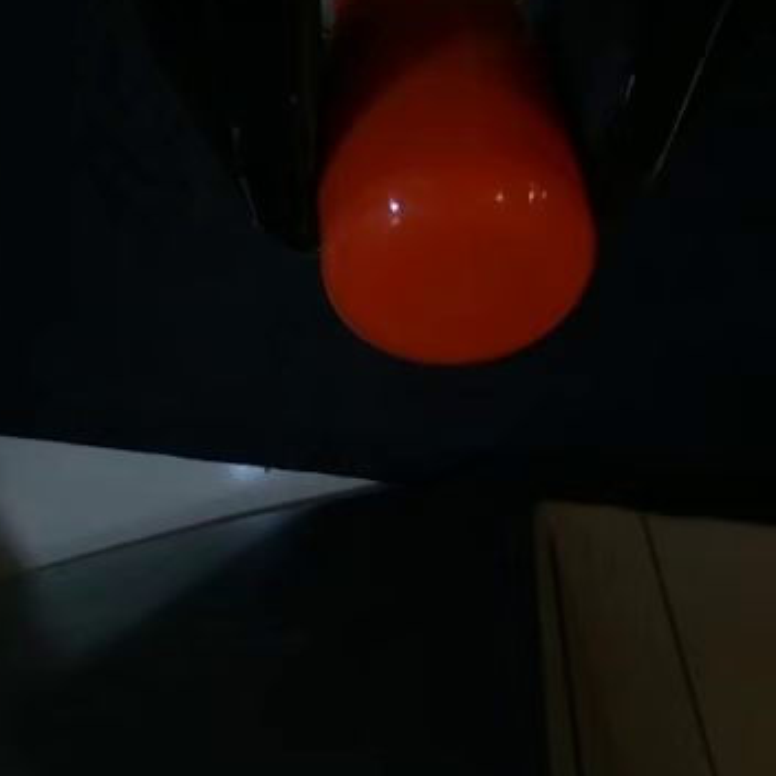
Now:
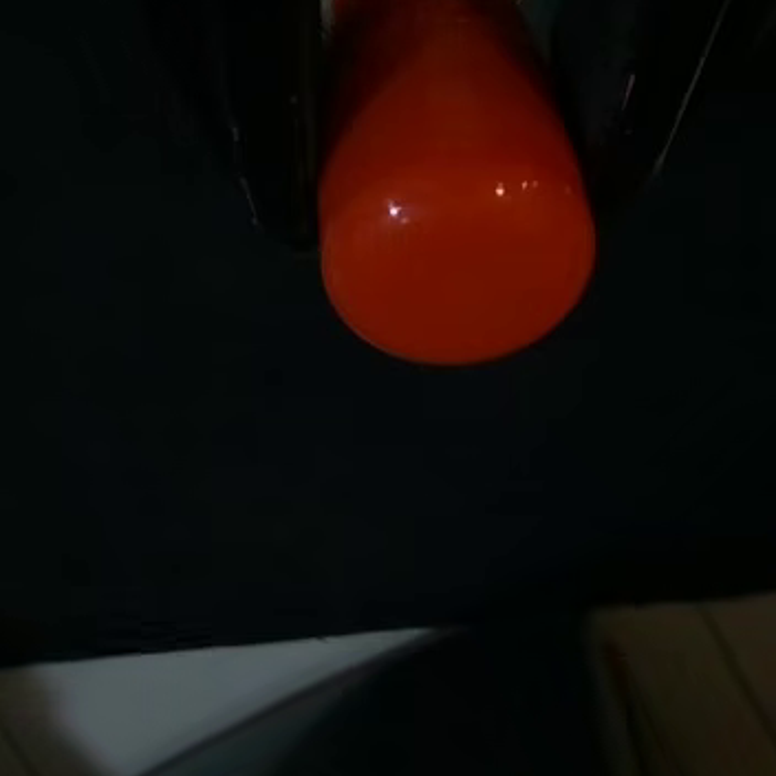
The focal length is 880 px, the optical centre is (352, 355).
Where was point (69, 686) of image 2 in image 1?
[2, 462]
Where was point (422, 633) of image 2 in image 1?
[365, 485]
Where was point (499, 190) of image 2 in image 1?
moved
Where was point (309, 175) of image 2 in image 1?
on the gripper
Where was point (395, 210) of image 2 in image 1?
moved
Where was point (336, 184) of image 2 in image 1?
on the gripper
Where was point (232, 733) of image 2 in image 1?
[155, 542]
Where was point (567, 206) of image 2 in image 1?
on the gripper
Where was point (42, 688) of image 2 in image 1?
out of view
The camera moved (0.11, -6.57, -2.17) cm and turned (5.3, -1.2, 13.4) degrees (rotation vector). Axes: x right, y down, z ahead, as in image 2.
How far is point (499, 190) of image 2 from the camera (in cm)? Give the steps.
Same point in image 1: it moved, so can't triangulate
Depth ≈ 6.8 cm
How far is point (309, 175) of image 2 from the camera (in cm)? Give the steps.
Same point in image 1: it moves with the camera, so can't triangulate
Depth ≈ 7.6 cm
